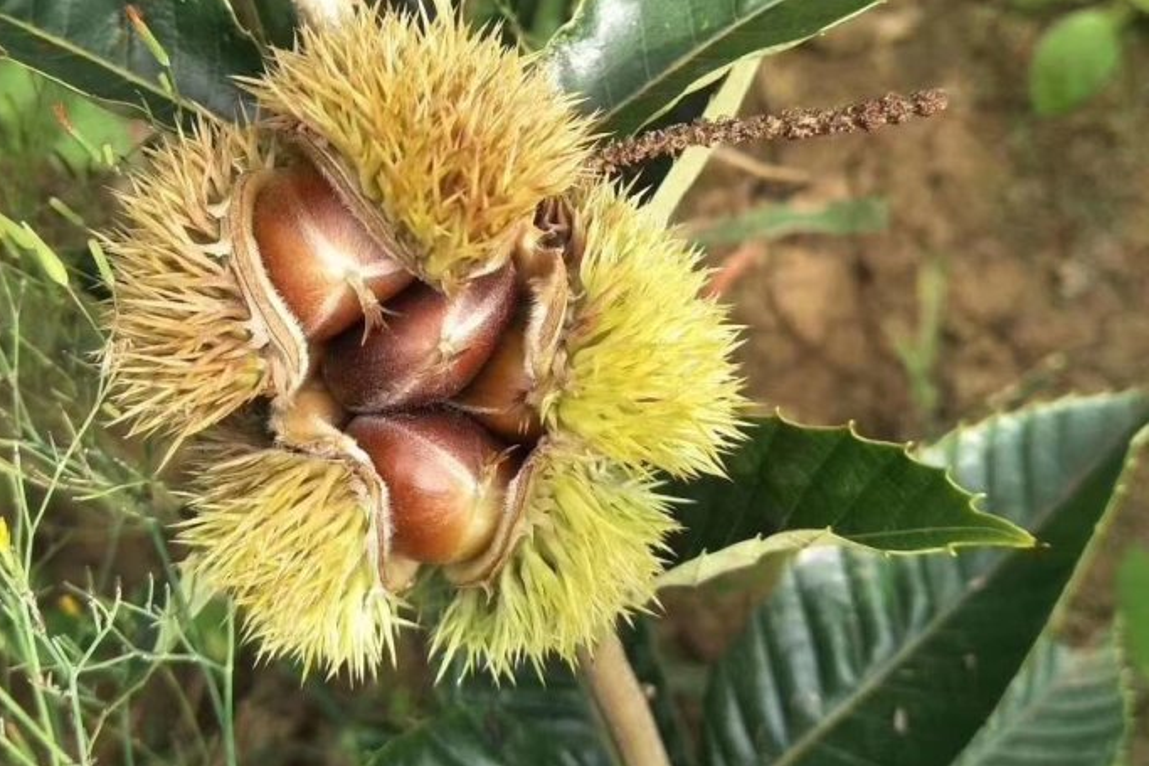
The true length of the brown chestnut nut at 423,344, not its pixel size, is 29 mm.
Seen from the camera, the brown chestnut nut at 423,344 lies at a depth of 272 mm.
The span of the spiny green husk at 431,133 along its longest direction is 43 mm.
